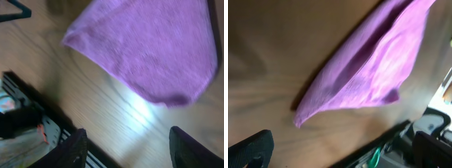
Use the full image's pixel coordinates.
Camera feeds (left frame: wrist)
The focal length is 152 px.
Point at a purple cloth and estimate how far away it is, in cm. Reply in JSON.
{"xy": [154, 51], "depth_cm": 24.0}
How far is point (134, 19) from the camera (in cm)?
24.9
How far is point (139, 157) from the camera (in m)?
0.28
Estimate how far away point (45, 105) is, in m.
0.40
